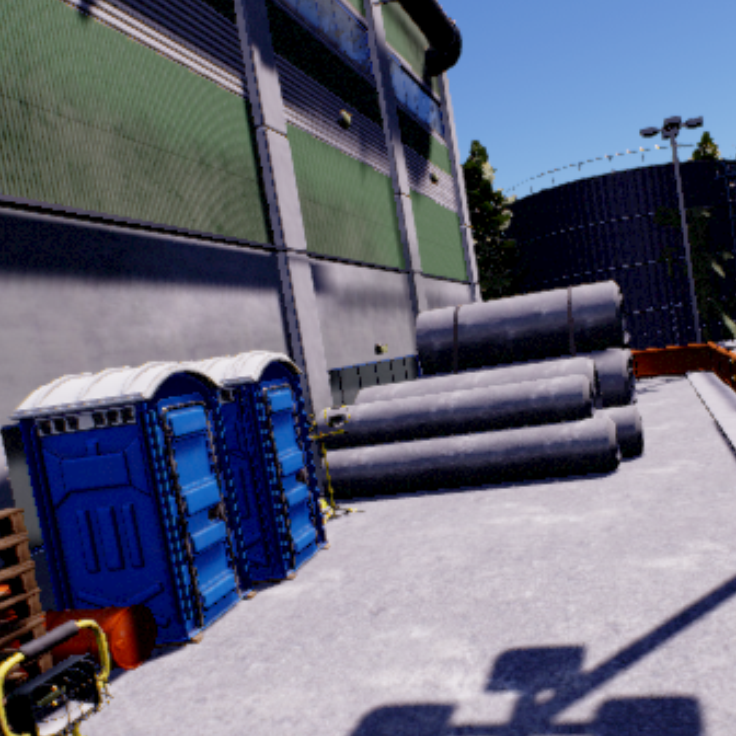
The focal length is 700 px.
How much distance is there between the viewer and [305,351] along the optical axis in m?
14.9

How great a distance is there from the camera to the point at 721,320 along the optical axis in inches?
1727

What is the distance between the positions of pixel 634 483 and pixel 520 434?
2.41 m

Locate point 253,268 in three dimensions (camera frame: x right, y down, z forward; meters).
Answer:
(-2.05, -1.87, 13.98)

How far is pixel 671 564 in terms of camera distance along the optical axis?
7.08 metres

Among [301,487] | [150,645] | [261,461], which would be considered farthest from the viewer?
[301,487]

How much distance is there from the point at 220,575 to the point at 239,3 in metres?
11.5

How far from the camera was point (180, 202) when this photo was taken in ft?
40.2

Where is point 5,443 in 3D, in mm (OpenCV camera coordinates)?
(-3999, 880, 8810)

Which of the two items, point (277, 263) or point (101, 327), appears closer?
point (101, 327)

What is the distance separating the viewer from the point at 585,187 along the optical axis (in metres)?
45.2

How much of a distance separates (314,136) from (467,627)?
13591 mm

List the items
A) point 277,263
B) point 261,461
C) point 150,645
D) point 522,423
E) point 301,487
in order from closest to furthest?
point 150,645 → point 261,461 → point 301,487 → point 522,423 → point 277,263

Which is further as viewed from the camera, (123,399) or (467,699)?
(123,399)

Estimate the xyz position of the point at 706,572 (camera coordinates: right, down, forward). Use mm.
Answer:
(3474, 2110, 6646)

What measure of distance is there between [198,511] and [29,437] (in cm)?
188

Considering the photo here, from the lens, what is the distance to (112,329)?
34.2ft

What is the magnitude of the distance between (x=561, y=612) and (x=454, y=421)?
716 cm

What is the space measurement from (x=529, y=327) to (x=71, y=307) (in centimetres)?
1151

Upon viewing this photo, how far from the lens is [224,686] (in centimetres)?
651

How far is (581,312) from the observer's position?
17.6 meters

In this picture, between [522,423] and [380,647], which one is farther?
[522,423]

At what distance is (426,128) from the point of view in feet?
87.7
